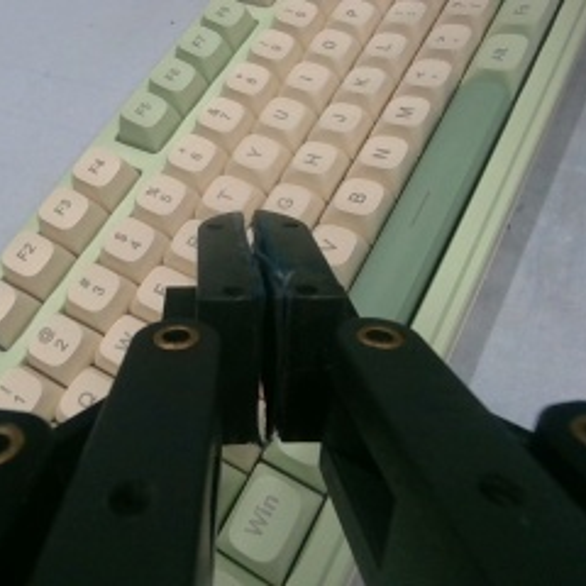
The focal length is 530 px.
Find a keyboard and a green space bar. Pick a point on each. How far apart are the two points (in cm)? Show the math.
Keyboard: pixel (347, 115), depth ≈ 17.5 cm
Green space bar: pixel (394, 277), depth ≈ 14.6 cm
Gap across the image ≈ 5.5 cm
Depth gap = 17.5 - 14.6 = 2.9 cm
Distance = √(gap across the image² + depth gap²) = √(5.5² + 2.9²) = 6.2 cm
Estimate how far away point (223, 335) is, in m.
0.083
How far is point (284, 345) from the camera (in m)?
0.085
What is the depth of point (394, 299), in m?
0.143
